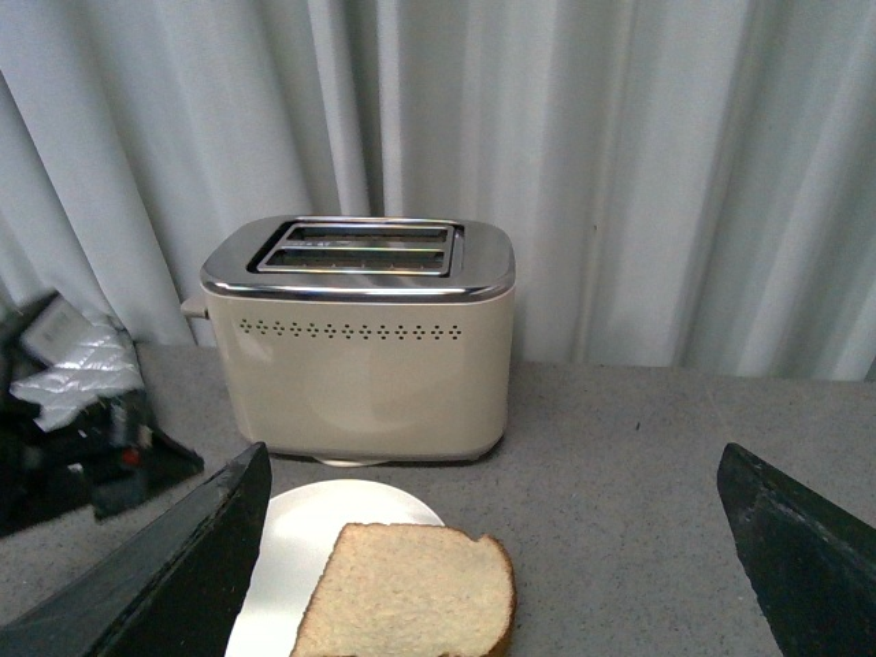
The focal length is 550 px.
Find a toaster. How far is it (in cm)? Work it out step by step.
Position in the image: (363, 329)
Opposite edges: (216, 340), (511, 340)
Span in pixels = 511 - 216 = 295 px
Real span: about 23.5 cm
Depth = focal length * real span / span in pixels = 550 * 23.5 / 295 = 43.8 cm
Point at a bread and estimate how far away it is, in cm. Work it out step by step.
Position in the image: (403, 589)
Opposite edges: (315, 590), (513, 590)
Span in pixels = 513 - 315 = 198 px
Real span: about 13.5 cm
Depth = focal length * real span / span in pixels = 550 * 13.5 / 198 = 37.5 cm
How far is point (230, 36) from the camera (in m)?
0.482
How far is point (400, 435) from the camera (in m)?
0.465
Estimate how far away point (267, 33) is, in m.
0.501
